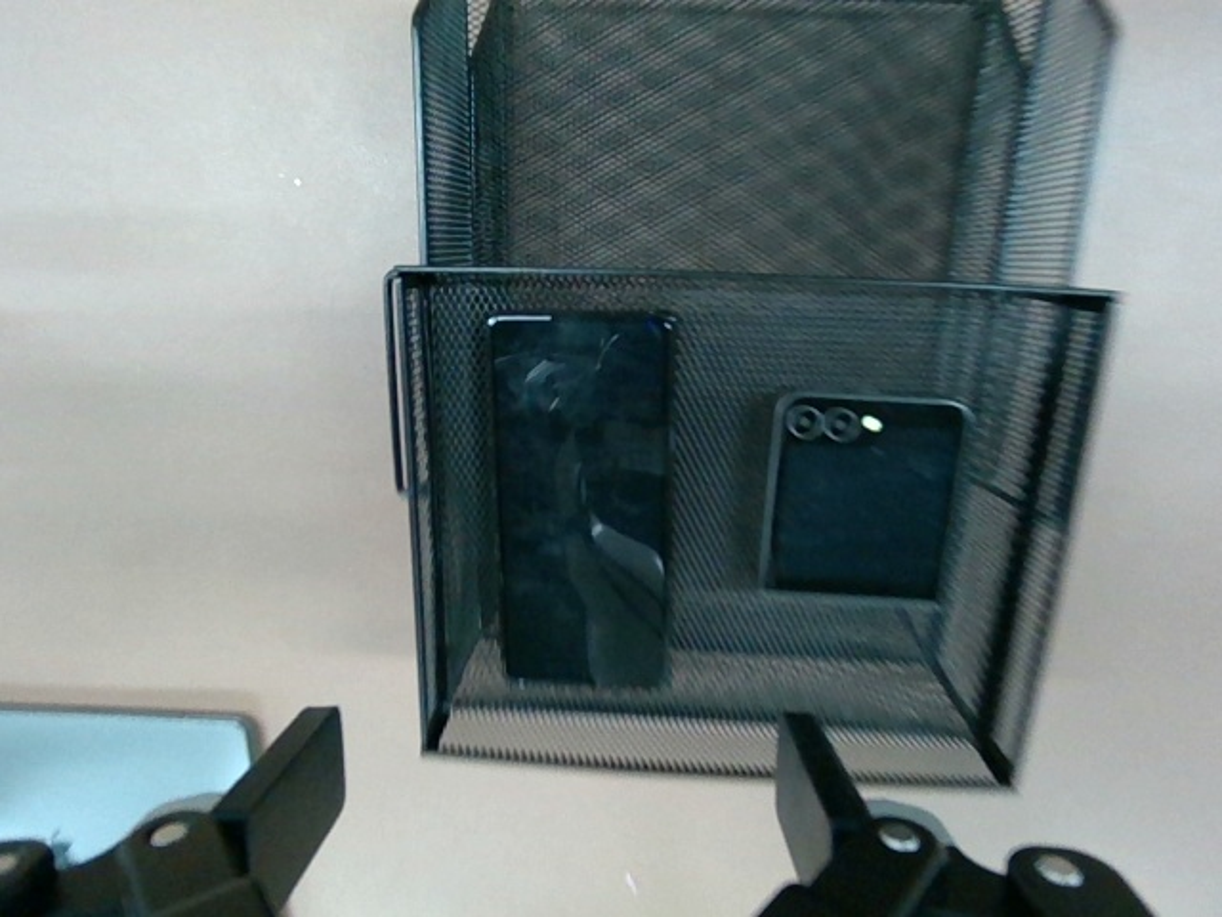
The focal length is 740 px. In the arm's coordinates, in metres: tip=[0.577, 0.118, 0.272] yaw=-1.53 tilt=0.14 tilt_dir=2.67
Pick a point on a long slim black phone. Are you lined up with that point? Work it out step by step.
Long slim black phone: at (581, 497)
Going straight down, the gripper lands at: (607, 533)
Error right in the image ≈ -0.010 m
Error up in the image ≈ 0.014 m
Image right, in the arm's axes = (cos(yaw), sin(yaw)) = (cos(-1.53), sin(-1.53)) = (0.041, -0.999)
Image up, in the arm's axes = (-sin(yaw), cos(yaw)) = (0.999, 0.041)
Move = error right · image right + error up · image up = -0.010 · (0.041, -0.999) + 0.014 · (0.999, 0.041) = (0.014, 0.011) m
New position = tip + move = (0.577, 0.118) + (0.014, 0.011) = (0.591, 0.129) m
Length of the move = √(0.014² + 0.011²) = 0.018 m
Lined up (within 0.02 m)? 0.018 < 0.02, so yes
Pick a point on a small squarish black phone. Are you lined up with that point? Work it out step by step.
Small squarish black phone: at (860, 495)
Going straight down, the gripper lands at: (607, 533)
Error right in the image ≈ 0.097 m
Error up in the image ≈ 0.016 m
Image right, in the arm's axes = (cos(yaw), sin(yaw)) = (cos(-1.53), sin(-1.53)) = (0.041, -0.999)
Image up, in the arm's axes = (-sin(yaw), cos(yaw)) = (0.999, 0.041)
Move = error right · image right + error up · image up = 0.097 · (0.041, -0.999) + 0.016 · (0.999, 0.041) = (0.020, -0.096) m
New position = tip + move = (0.577, 0.118) + (0.020, -0.096) = (0.597, 0.022) m
Length of the move = √(0.020² + (-0.096)²) = 0.098 m
Lined up (within 0.02 m)? 0.098 ≥ 0.02, so no
